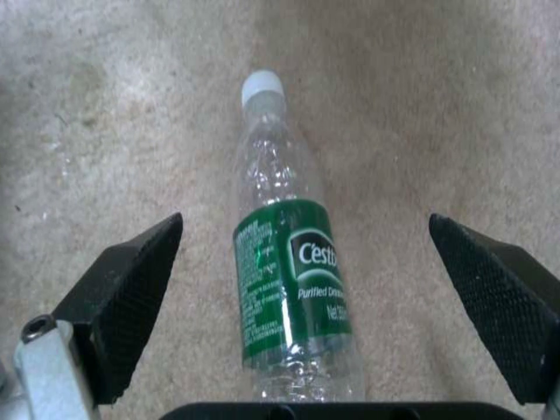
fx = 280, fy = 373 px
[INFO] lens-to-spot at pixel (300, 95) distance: 24 centimetres
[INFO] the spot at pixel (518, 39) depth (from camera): 24 centimetres
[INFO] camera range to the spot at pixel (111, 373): 8 centimetres
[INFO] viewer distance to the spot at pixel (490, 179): 21 centimetres
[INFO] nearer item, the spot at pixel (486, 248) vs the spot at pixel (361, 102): the spot at pixel (486, 248)
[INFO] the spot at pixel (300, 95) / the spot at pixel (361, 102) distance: 5 centimetres
